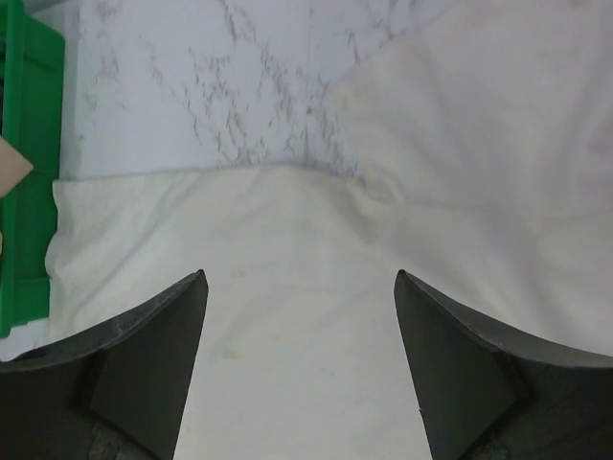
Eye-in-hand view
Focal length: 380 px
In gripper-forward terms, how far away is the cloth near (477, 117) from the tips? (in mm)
About 134 mm along the axis.

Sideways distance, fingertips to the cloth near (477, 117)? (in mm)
117 mm to the right, more or less.

